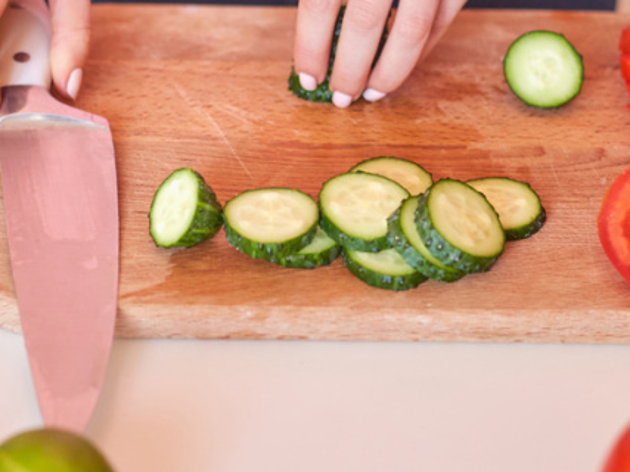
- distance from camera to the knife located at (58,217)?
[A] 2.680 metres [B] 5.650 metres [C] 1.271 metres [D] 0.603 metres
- D
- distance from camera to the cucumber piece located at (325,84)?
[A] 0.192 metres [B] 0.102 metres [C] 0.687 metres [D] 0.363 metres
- C
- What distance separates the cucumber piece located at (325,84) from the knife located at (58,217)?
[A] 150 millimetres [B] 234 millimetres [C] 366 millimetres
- A
